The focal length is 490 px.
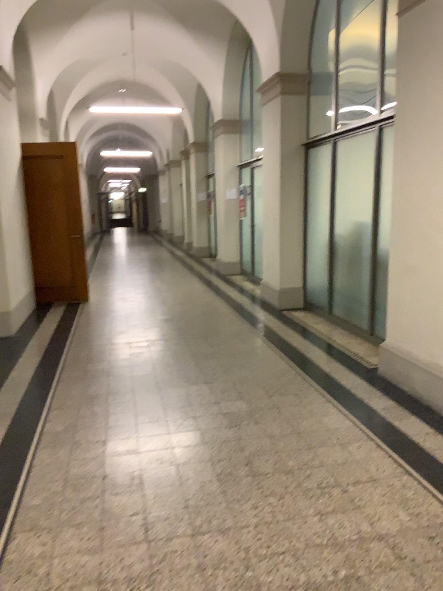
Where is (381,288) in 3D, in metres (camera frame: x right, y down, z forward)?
(1.33, 0.00, 4.07)

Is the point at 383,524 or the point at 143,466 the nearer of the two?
the point at 383,524

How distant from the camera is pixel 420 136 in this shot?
361 centimetres

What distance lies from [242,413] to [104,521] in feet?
4.49

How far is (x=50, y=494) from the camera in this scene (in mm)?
2523

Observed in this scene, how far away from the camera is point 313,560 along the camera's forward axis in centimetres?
203

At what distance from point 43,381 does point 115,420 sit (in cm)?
111

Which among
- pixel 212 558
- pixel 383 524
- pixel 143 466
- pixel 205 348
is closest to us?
pixel 212 558

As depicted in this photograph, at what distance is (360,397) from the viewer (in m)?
3.67

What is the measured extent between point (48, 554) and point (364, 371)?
115 inches

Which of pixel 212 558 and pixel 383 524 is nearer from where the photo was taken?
pixel 212 558

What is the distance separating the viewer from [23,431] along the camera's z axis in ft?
10.6

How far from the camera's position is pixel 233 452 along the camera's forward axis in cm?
293

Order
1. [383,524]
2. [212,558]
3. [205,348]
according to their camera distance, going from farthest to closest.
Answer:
[205,348] → [383,524] → [212,558]

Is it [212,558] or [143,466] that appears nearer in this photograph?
[212,558]

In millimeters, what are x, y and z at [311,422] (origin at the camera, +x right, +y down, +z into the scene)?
(611, 897, 3299)

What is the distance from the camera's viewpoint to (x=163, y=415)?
135 inches

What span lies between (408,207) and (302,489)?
7.54ft

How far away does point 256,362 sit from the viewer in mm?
4500

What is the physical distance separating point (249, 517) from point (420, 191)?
8.65ft

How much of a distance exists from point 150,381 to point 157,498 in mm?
1641

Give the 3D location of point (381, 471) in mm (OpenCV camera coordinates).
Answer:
(876, 995, 2686)

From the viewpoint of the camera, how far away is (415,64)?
3494 millimetres
